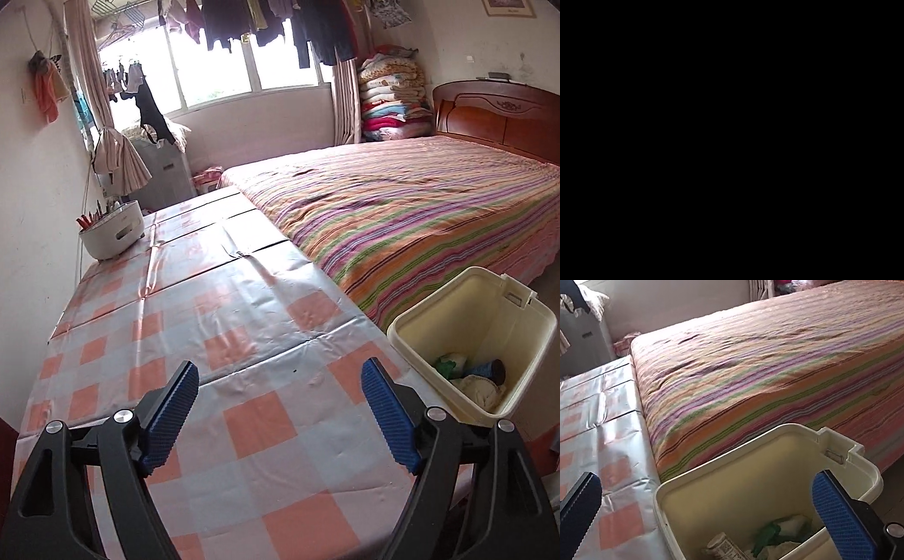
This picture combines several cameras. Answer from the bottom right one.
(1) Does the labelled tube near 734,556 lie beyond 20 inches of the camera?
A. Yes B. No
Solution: B
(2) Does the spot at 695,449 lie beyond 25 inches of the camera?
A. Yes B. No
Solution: B
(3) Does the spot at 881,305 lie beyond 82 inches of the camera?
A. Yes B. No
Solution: B
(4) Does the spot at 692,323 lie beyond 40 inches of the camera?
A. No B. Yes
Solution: B
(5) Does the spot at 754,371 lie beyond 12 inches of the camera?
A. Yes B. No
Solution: A
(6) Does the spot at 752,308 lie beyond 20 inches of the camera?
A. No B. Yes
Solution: B
